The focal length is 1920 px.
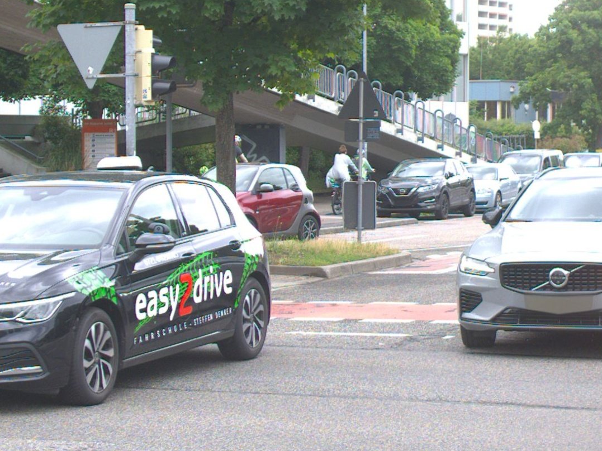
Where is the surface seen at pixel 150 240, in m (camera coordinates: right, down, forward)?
(-1.01, 0.10, 12.80)

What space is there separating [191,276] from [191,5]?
11.4m

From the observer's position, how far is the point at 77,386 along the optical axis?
38.5 ft

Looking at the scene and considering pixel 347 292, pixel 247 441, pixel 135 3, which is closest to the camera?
pixel 247 441

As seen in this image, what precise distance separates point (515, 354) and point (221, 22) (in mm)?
11647

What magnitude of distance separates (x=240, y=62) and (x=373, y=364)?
1160 cm

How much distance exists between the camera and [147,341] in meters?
12.4

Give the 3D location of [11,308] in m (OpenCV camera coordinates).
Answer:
(-1.75, 0.50, 11.64)

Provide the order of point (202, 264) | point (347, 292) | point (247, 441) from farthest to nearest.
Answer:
point (347, 292), point (202, 264), point (247, 441)

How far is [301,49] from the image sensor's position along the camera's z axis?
25124 mm

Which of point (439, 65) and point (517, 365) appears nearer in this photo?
point (517, 365)

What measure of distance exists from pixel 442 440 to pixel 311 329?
261 inches

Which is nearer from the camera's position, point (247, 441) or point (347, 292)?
point (247, 441)

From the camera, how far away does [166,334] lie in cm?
1257

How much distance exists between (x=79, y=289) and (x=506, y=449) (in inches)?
120

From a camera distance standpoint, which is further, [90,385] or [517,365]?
[517,365]

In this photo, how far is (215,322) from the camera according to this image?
13.6 metres

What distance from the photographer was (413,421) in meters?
11.4

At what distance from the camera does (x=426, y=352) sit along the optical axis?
1535cm

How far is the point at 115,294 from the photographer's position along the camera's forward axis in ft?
39.4

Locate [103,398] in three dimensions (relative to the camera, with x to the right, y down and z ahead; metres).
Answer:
(-1.25, 1.09, 12.15)

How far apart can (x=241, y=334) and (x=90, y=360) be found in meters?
2.34

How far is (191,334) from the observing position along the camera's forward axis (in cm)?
1301
